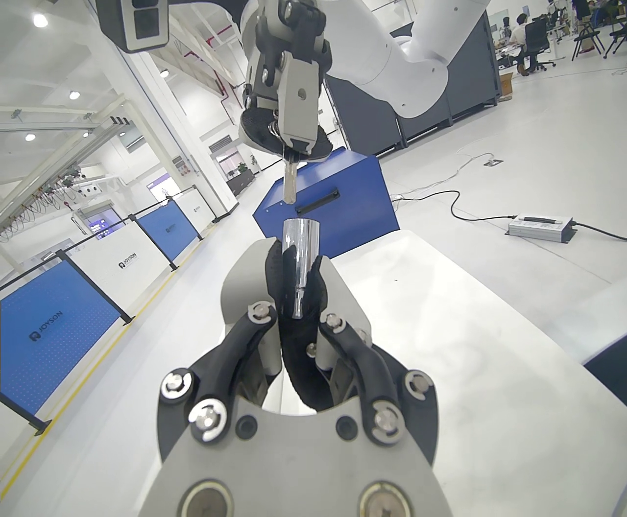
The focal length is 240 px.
Relative to the spot at pixel 492,233, the spot at pixel 49,344 is further back by 3 feet.
Relative to the camera, the spot at pixel 460,228 sits at a depth of 5 feet.
The depth of the spot at pixel 489,230 is 5 feet.
From where the picture was taken, the spot at pixel 158,94 is about 16 feet away.
The Euclidean distance from the spot at pixel 313,366 to the spot at pixel 492,233 measures 6 feet.
